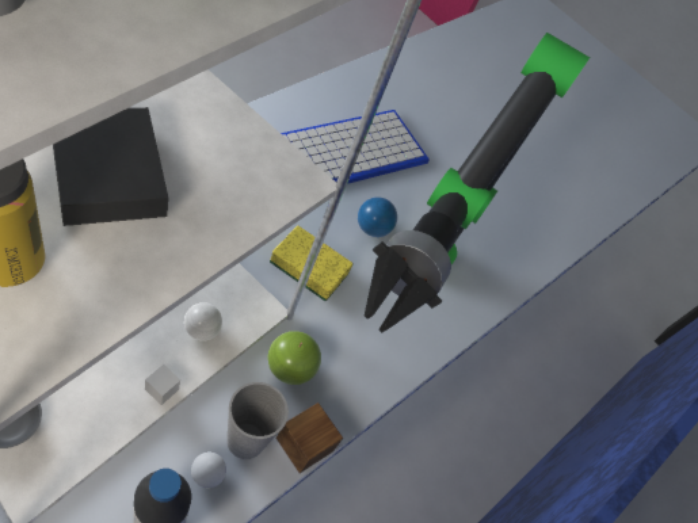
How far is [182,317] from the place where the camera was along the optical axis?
37.06 inches

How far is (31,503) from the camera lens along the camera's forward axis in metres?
0.76

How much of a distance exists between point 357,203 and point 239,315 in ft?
1.02

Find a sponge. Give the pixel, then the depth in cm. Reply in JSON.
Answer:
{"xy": [324, 268], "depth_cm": 103.1}

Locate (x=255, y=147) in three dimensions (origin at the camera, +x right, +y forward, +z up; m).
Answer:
(-0.105, 0.765, 0.128)

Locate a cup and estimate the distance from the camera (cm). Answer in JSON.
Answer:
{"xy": [255, 419], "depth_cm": 87.8}

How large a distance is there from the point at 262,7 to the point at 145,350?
57.9cm

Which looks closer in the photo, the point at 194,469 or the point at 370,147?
the point at 194,469

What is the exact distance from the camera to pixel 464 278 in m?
1.13

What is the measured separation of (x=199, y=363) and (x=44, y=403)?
7.84 inches

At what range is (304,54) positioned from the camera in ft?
7.60

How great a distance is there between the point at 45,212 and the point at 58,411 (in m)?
0.30

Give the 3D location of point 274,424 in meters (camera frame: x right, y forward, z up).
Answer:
(-0.093, 0.842, -0.203)

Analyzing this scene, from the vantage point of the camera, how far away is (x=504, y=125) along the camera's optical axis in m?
0.87

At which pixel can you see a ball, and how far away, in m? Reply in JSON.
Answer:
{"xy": [203, 321], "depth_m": 0.893}

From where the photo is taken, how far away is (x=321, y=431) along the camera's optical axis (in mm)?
857

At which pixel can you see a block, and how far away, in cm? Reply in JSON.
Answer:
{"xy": [309, 438], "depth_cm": 84.8}

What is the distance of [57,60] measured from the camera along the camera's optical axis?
0.37 metres

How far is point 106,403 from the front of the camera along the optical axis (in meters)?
0.85
